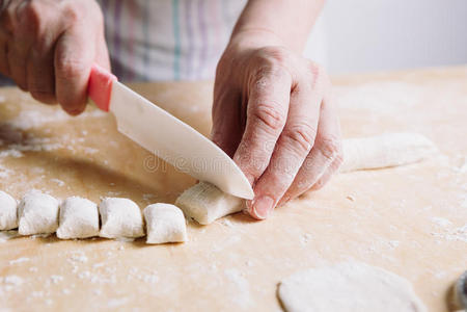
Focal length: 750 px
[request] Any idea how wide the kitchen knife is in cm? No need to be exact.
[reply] Something like 3 cm.
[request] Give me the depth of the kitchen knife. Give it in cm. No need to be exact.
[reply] Approximately 60 cm.
